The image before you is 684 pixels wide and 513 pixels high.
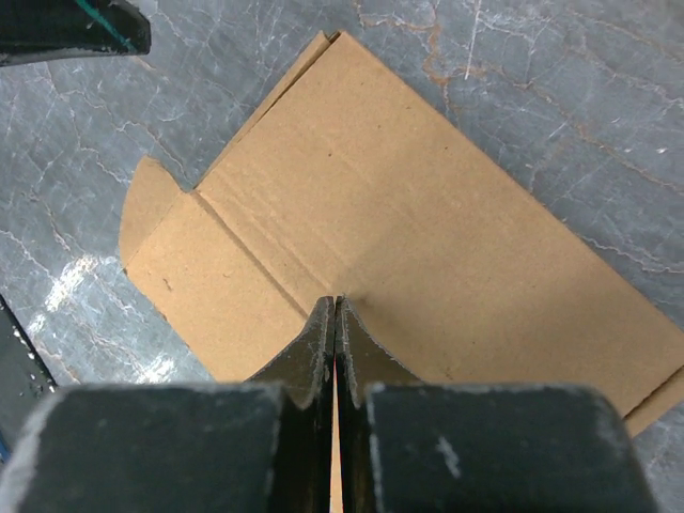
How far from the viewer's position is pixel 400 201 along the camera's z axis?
0.514ft

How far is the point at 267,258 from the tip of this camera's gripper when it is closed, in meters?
0.04

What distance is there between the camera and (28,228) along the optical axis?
0.28 m

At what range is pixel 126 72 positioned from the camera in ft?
0.83

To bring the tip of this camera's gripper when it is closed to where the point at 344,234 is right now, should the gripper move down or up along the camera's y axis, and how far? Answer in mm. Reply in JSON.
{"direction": "up", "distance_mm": 27}

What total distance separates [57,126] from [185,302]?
0.18 m

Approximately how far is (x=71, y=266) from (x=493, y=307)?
0.840 feet

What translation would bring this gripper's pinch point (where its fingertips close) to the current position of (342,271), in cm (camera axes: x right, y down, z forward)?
(0.3, -1.3, 0.9)

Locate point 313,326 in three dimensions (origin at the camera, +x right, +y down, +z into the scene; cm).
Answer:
(-0.7, 1.9, 11.5)

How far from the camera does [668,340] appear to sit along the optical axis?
0.14m

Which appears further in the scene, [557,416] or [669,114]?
[669,114]

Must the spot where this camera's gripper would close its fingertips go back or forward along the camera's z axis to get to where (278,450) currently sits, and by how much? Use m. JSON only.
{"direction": "back", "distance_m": 0.114}

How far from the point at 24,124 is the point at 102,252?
10.6 cm

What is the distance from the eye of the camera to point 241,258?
0.17m

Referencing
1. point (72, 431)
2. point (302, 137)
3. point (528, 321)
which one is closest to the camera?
point (72, 431)

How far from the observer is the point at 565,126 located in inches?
7.49

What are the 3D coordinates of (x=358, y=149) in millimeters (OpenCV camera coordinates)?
(7, -42, 161)

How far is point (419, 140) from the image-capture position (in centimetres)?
15.6

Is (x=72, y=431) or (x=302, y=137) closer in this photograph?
(x=72, y=431)

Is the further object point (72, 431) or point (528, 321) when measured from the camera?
point (528, 321)

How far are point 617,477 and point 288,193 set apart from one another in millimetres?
147

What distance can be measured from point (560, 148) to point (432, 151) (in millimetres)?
77

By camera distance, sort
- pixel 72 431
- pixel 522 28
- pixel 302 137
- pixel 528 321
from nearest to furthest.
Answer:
pixel 72 431 → pixel 528 321 → pixel 302 137 → pixel 522 28

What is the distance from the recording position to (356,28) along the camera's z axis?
215 millimetres

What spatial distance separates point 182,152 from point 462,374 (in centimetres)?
19.5

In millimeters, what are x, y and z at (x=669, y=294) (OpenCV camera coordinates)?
(144, 16, 180)

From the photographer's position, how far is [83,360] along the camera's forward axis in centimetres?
26.4
